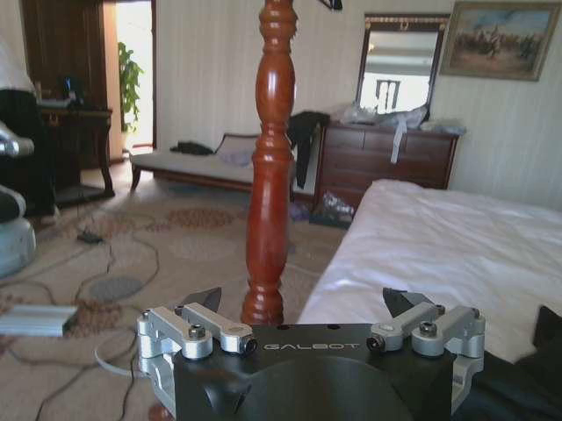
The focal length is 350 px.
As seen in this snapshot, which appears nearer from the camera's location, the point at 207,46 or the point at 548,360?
the point at 548,360

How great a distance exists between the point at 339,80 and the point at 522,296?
3194 mm

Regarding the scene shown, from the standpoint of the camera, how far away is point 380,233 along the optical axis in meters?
0.915

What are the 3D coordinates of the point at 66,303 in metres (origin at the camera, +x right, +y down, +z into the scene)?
(-0.980, 0.401, 1.551)

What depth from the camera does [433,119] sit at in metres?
3.265

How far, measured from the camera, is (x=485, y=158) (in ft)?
10.618

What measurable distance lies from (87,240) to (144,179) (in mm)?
2001

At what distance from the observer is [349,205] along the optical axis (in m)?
3.248

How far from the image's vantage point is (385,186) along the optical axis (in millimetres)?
1585

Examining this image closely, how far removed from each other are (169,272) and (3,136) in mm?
1116

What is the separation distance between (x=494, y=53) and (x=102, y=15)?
4.322 metres

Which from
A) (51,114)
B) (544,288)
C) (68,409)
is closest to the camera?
(544,288)

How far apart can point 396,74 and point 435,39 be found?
429mm

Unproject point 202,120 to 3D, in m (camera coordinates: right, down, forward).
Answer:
(-0.935, -1.098, 4.000)

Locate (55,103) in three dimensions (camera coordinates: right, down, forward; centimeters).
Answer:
(-177.4, -87.1, 267.4)

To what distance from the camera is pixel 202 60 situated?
3836mm

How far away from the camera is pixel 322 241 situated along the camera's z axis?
2689 millimetres

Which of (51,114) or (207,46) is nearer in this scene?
(51,114)

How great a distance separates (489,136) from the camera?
3.182 metres

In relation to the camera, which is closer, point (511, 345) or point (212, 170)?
point (511, 345)

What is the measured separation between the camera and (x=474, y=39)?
119.43 inches

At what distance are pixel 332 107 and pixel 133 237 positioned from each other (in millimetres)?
2086

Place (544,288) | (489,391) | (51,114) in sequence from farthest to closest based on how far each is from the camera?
(51,114) → (544,288) → (489,391)
